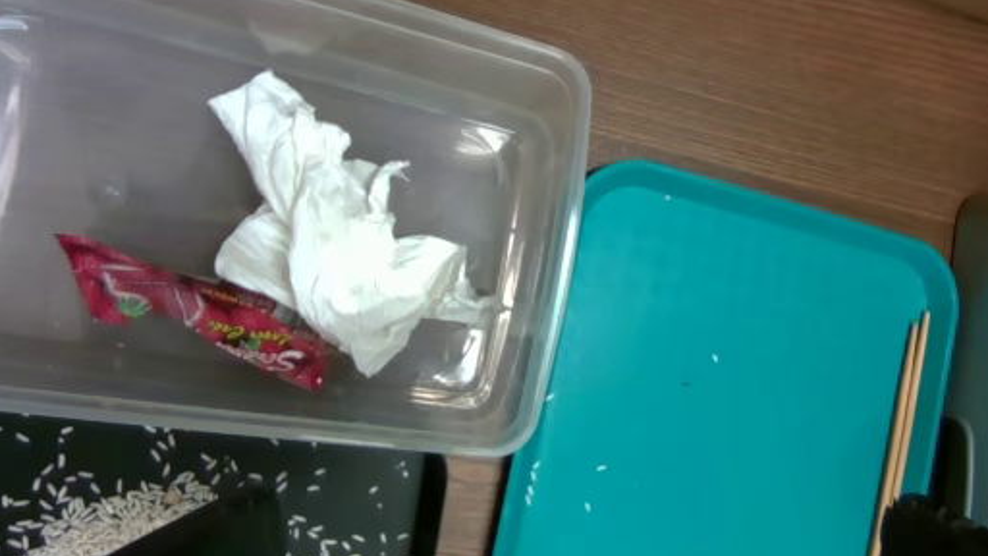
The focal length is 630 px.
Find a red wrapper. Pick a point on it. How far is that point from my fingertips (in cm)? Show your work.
Where the fingertips would meet: at (582, 519), depth ~ 9.5 cm
Red wrapper: at (197, 305), depth ~ 29.7 cm
Ahead = object depth - fingertip depth = 29.7 - 9.5 = 20.2 cm
Right of the fingertips ~ -18.6 cm
Down from the fingertips ~ -3.0 cm
Total distance = sqrt(ahead**2 + right**2 + down**2) = sqrt(20.2**2 + (-18.6)**2 + (-3.0)**2) = 27.6 cm
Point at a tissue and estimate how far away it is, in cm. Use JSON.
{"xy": [334, 238], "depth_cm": 30.7}
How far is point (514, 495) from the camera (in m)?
0.373
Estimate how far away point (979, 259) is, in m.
0.459
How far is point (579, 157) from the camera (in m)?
0.286
